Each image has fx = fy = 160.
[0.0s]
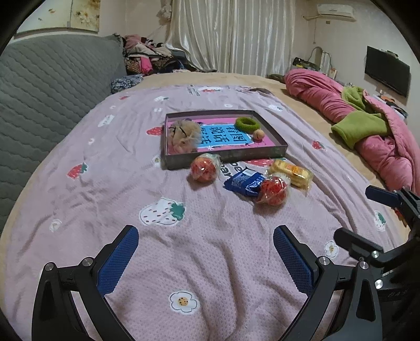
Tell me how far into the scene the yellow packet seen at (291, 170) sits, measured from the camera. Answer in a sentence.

The yellow packet seen at (291, 170) appears at a camera distance of 29.4 cm.

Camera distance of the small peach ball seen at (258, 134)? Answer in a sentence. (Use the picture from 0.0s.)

From the look of it, the small peach ball seen at (258, 134) is 41.4 cm from the camera.

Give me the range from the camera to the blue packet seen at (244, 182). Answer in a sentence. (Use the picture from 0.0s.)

The range from the camera to the blue packet seen at (244, 182) is 28.3 cm.

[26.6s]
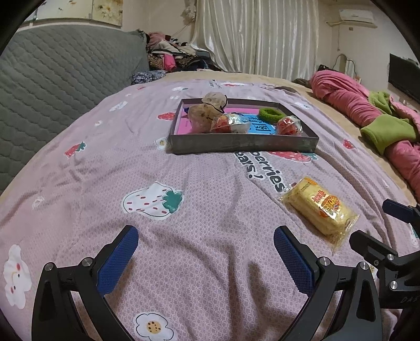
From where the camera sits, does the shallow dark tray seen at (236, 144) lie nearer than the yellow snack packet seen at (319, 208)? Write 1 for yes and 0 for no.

0

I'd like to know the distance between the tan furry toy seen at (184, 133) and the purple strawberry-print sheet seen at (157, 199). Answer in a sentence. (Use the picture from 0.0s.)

The segment joining the tan furry toy seen at (184, 133) and the purple strawberry-print sheet seen at (157, 199) has a length of 17.4 cm.

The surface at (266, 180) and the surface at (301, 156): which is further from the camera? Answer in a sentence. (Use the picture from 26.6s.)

Of the surface at (266, 180) and the surface at (301, 156), the one with the larger depth is the surface at (301, 156).

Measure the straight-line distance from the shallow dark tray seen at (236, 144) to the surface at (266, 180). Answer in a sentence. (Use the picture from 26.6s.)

The surface at (266, 180) lies at a distance from the shallow dark tray seen at (236, 144) of about 9.4 cm.

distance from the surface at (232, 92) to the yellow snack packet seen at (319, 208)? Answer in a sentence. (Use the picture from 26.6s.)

The straight-line distance between the surface at (232, 92) and the yellow snack packet seen at (319, 208) is 56.7 cm.

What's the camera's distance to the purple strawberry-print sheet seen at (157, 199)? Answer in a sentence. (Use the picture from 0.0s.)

The purple strawberry-print sheet seen at (157, 199) lies at roughly 27.0 cm from the camera.

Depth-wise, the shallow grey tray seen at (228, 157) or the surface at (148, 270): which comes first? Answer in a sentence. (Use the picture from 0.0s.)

Out of the shallow grey tray seen at (228, 157) and the surface at (148, 270), closest to the camera is the surface at (148, 270).

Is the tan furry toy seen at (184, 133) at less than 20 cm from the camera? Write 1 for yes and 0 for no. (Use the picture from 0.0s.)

0

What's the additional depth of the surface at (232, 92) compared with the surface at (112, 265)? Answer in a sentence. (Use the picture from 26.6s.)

From the viewpoint, the surface at (232, 92) is farther than the surface at (112, 265) by approximately 49.8 cm.

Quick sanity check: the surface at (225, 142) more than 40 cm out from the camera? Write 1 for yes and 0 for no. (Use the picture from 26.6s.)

0

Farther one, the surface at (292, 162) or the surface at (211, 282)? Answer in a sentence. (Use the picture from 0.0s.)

Out of the surface at (292, 162) and the surface at (211, 282), the one further from the camera is the surface at (292, 162).

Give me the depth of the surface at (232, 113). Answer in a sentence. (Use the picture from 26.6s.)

The surface at (232, 113) lies at roughly 28.2 cm from the camera.

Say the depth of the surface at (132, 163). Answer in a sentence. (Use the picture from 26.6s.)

The depth at the surface at (132, 163) is 24.0 cm.

